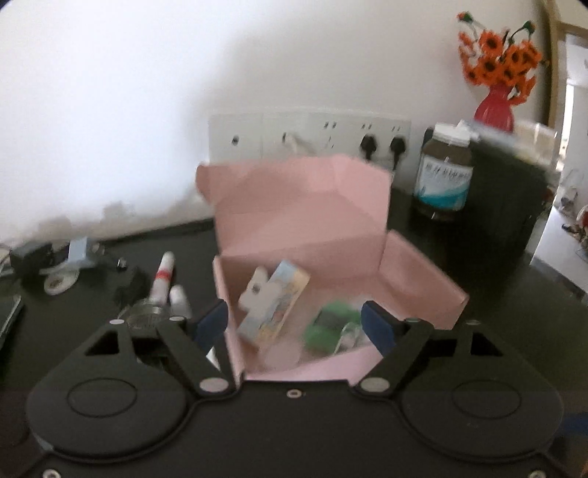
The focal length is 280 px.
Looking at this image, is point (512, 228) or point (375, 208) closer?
point (375, 208)

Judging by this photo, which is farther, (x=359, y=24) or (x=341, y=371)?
(x=359, y=24)

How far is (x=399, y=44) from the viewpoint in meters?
0.43

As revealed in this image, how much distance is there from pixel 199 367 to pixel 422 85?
66.6 cm

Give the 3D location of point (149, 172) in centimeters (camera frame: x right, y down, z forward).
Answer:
(-21.5, -10.0, 35.7)

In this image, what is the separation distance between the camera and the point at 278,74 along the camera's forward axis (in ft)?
1.23

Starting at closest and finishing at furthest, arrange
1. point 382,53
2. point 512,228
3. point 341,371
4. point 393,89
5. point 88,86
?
point 341,371
point 88,86
point 512,228
point 382,53
point 393,89

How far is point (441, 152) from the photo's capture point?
0.38m

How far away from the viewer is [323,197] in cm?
33.2

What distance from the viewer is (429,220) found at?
43.7 cm

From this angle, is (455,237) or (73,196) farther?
(455,237)

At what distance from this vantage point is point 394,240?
0.26 meters

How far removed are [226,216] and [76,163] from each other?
262mm

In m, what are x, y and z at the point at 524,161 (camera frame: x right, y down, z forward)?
(0.399, -0.137, 0.337)

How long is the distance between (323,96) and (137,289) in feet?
1.33

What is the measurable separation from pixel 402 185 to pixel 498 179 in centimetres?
23.7

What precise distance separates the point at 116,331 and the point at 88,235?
0.38 meters

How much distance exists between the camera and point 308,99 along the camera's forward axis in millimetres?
417

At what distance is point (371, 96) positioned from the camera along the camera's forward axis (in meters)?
0.46

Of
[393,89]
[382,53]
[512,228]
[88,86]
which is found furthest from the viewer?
[393,89]

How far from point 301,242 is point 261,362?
109 mm

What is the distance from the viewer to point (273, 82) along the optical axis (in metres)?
0.38

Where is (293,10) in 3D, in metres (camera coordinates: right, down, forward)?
(-0.002, -0.369, 0.328)
